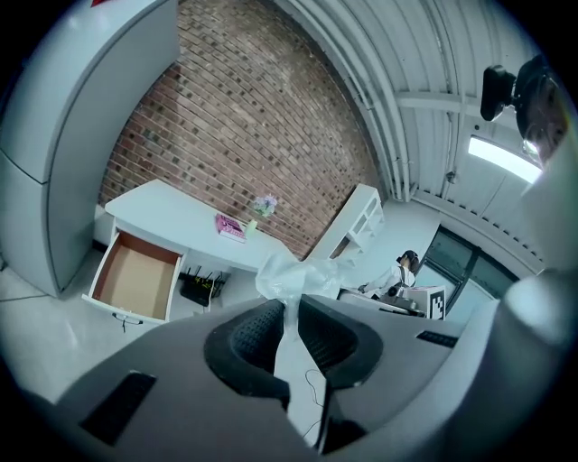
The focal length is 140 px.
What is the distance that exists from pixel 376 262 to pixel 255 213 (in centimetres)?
233.7

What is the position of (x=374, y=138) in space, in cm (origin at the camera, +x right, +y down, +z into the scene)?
(124.3, -135.2, 160.0)

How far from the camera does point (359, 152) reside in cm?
160.8

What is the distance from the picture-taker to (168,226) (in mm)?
434

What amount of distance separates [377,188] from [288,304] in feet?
9.280

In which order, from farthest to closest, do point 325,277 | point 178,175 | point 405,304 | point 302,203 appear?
point 302,203 > point 178,175 > point 405,304 > point 325,277

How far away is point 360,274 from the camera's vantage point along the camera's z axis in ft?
7.680

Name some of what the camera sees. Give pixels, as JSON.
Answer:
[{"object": "drawer", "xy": [136, 277]}]

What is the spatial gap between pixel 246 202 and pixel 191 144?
2.047ft

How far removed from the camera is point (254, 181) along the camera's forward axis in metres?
1.107

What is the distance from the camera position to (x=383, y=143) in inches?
61.41

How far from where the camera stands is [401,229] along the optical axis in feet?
7.385

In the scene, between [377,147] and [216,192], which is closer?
[216,192]

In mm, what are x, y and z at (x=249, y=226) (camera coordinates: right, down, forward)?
(-273, -21, 904)

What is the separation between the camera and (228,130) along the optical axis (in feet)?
2.665

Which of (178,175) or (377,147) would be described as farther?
(377,147)

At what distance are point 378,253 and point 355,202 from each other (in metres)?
1.305

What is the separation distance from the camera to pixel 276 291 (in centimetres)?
9.5
